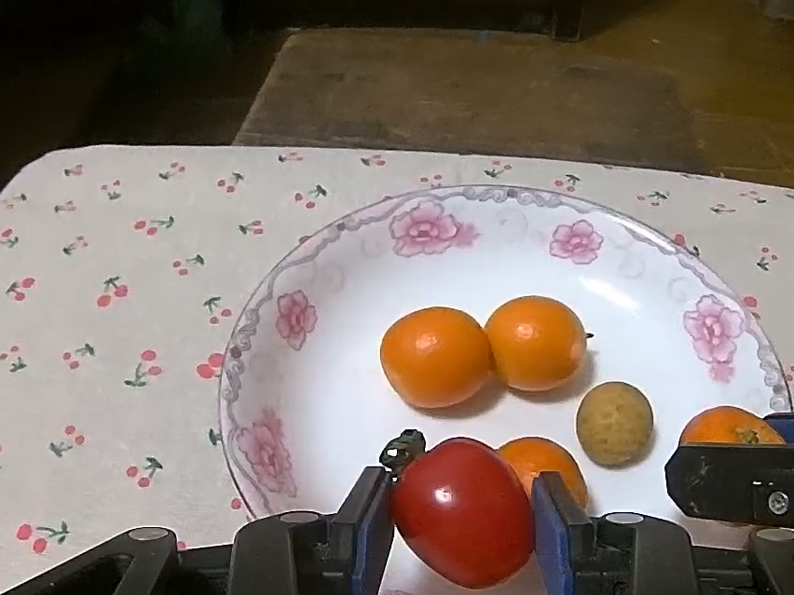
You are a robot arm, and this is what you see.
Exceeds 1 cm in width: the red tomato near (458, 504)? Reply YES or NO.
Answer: YES
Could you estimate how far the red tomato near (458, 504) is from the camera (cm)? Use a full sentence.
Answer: Seen from the camera, the red tomato near (458, 504) lies at a depth of 14.4 cm.
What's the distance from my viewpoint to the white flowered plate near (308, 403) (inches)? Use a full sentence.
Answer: From the lens, the white flowered plate near (308, 403) is about 8.9 in away.
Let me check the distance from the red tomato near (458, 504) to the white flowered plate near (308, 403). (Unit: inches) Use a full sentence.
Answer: The segment joining the red tomato near (458, 504) and the white flowered plate near (308, 403) has a length of 3.9 in.
